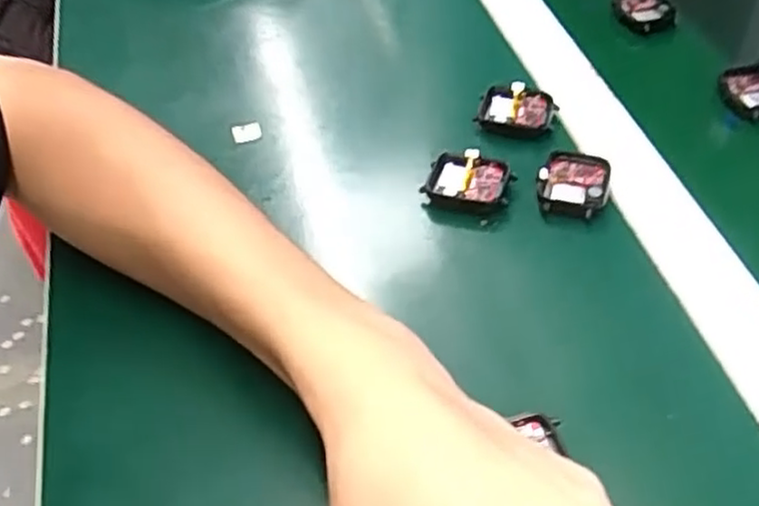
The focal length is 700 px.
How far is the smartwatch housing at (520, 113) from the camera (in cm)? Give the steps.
Opposite edges: (478, 110), (557, 110)
True size ~ 4.8 cm
Size in the image = 557 - 478 = 79 px
Distance from the camera = focal length * true size / size in the image = 700 * 4.8 / 79 = 42.5 cm
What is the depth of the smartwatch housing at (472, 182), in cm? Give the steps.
Opposite edges: (421, 188), (510, 188)
True size ~ 4.9 cm
Size in the image = 510 - 421 = 89 px
Distance from the camera = focal length * true size / size in the image = 700 * 4.9 / 89 = 38.5 cm
